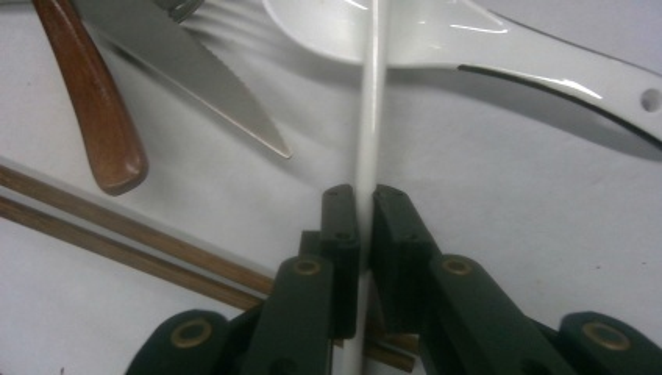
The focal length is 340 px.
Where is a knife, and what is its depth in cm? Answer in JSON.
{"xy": [131, 22], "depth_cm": 11.8}
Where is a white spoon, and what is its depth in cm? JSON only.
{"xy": [447, 35], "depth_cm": 9.7}
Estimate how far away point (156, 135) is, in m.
0.126
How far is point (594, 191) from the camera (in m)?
0.102
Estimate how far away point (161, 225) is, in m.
0.124
